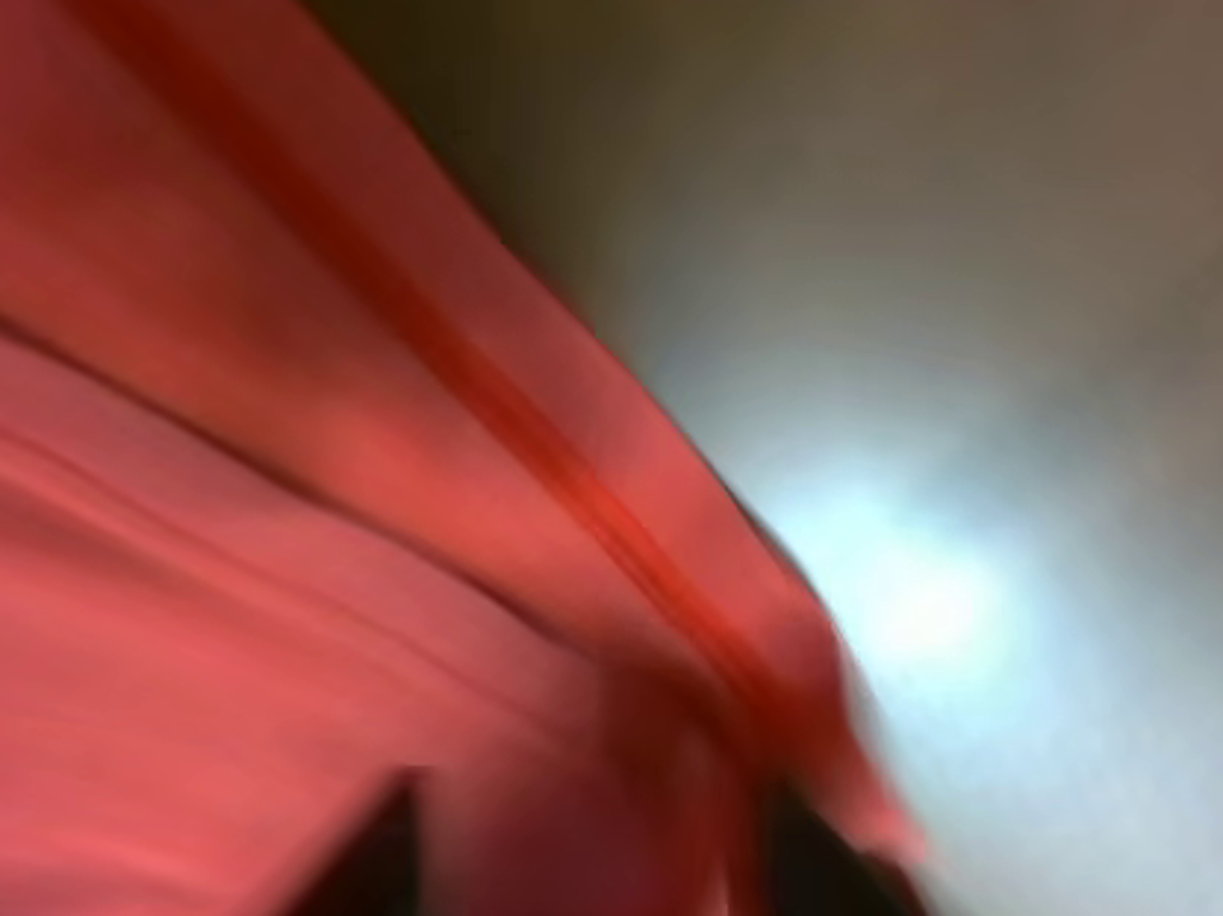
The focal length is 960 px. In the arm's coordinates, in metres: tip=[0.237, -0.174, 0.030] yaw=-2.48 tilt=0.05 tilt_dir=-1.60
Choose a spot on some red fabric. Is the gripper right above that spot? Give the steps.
Red fabric: at (86, 596)
Spot straight below the gripper: (578, 622)
Offset right in the picture: about -0.068 m
Offset up in the picture: about 0.004 m
Picture right, in the arm's axes = (cos(yaw), sin(yaw)) = (cos(-2.48), sin(-2.48)) = (-0.789, -0.614)
Picture up, in the arm's axes = (-sin(yaw), cos(yaw)) = (0.614, -0.789)
Move = offset right * picture right + offset up * picture up = -0.068 * (-0.789, -0.614) + 0.004 * (0.614, -0.789) = (0.056, 0.039) m
Goal = tip + move = (0.237, -0.174) + (0.056, 0.039) = (0.293, -0.135) m
Length of the move = sqrt(0.056^2 + 0.039^2) = 0.068 m
Lined up (within 0.02 m)? 0.068 >= 0.02, so no
